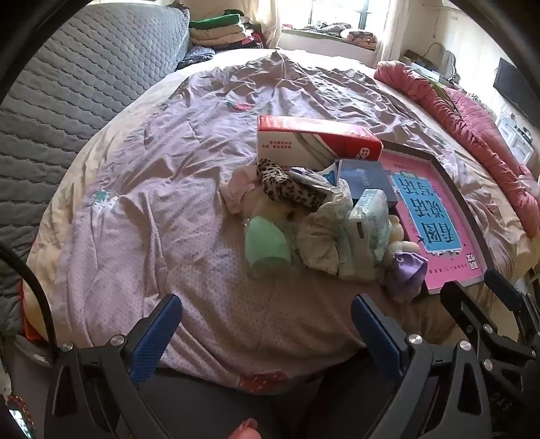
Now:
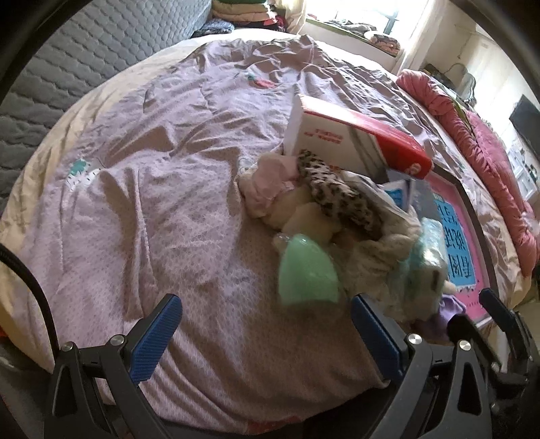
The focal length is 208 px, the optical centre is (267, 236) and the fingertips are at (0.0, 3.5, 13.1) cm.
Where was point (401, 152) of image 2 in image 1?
[348, 142]
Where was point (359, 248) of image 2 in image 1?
[306, 220]
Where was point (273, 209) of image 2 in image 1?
[242, 205]
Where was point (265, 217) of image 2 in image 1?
[240, 212]
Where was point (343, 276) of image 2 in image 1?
[293, 241]
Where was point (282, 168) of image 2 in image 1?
[246, 174]
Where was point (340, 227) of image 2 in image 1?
[290, 208]
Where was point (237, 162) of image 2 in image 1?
[219, 177]
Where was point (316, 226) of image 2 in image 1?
[270, 210]
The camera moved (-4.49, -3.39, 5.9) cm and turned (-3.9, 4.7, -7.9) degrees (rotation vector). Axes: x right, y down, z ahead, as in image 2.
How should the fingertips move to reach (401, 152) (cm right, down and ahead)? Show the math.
Same point in image 1: (348, 142)
Lens distortion: too large to triangulate
Depth ≈ 18.0 cm
Right of the camera ≈ 14.7 cm
Down from the camera ≈ -9.2 cm
Offset = (right, down, depth) − fingertips = (14.7, -9.2, 18.0) − (0.0, 3.5, 13.1) = (14.7, -12.7, 4.9) cm
Between the fingers? no
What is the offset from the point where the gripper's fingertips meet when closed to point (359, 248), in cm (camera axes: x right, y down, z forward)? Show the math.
Same point in image 1: (306, 220)
Lens distortion: too large to triangulate
Depth ≈ 14.3 cm
Right of the camera ≈ 6.8 cm
Down from the camera ≈ 0.9 cm
Offset = (right, down, depth) − fingertips = (6.8, 0.9, 14.3) − (0.0, 3.5, 13.1) = (6.8, -2.6, 1.2) cm
Between the fingers? no
